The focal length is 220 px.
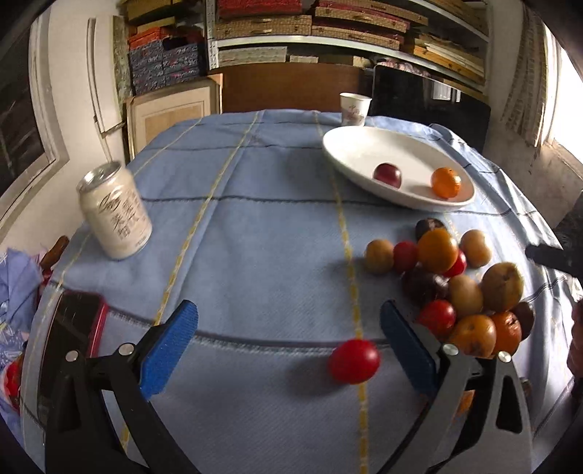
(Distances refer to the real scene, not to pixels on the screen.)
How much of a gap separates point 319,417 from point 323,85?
139.1 centimetres

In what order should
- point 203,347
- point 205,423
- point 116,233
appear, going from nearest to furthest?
point 205,423
point 203,347
point 116,233

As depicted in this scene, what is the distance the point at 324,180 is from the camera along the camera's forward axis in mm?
294

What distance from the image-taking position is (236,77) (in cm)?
101.4

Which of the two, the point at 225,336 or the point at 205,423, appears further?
the point at 225,336

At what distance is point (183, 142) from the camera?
0.407 m

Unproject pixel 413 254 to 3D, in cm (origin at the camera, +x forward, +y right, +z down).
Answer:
(17.3, 10.8, 1.2)

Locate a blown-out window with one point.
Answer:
[568,98]

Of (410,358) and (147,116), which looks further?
(147,116)

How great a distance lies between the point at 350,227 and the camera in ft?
0.755

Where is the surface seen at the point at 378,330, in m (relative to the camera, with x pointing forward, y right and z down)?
(0.152, 0.069, 0.069)

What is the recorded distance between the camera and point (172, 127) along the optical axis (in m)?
0.493

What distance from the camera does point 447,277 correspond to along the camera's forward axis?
166mm

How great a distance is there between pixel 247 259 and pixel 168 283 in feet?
0.252

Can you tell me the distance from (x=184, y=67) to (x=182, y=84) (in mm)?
171

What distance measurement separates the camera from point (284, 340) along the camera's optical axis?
0.486 feet

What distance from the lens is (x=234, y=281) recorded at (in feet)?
0.601

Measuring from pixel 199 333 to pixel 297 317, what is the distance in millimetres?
76
